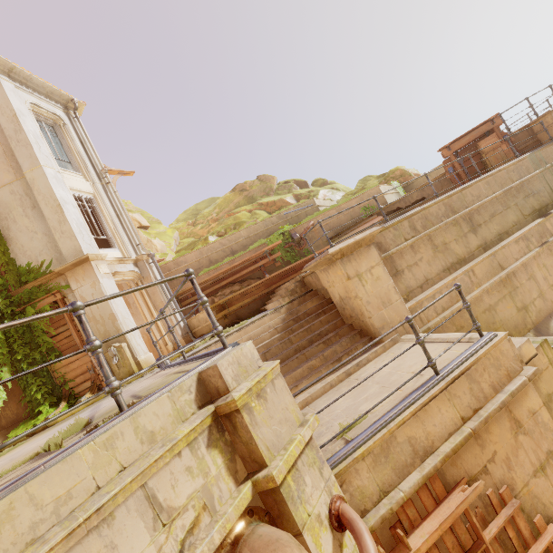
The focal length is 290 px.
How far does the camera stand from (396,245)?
8.07 m

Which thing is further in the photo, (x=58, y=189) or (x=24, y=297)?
(x=58, y=189)

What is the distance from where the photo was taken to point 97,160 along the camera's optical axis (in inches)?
532

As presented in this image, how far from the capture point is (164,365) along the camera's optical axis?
21.6 feet

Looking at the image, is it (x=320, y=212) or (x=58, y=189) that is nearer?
(x=58, y=189)

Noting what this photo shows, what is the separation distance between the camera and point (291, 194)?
26677 millimetres

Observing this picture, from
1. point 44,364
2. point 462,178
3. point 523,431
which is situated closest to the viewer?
point 44,364

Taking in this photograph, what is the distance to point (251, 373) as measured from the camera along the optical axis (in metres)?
2.88

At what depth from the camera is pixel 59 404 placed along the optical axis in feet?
31.1

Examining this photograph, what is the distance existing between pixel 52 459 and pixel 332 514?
2.39m

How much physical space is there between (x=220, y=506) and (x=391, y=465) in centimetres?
248

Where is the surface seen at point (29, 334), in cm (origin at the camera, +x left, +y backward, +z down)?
(855, -989, 203)

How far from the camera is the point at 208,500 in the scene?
2.19 metres

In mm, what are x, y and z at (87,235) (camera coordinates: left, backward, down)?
(7285, -11105, -1580)

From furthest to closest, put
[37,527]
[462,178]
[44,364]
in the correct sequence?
[462,178]
[44,364]
[37,527]

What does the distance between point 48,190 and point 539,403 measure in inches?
582

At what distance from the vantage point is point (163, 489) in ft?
6.58

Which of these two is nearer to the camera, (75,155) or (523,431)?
(523,431)

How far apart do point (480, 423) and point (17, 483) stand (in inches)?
198

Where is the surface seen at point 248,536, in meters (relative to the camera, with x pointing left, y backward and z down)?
(0.21, -2.13, 1.94)

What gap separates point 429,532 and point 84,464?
393 cm

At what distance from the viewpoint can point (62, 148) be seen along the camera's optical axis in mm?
12855

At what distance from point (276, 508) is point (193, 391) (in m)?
1.23
